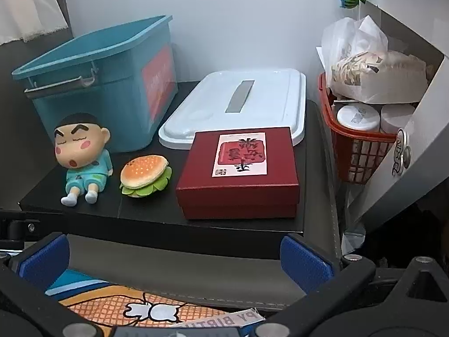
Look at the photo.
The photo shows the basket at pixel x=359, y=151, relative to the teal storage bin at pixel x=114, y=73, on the right.
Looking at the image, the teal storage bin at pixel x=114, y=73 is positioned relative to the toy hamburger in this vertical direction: up.
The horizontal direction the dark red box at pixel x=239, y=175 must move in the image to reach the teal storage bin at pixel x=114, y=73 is left.
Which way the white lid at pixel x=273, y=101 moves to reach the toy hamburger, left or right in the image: left.
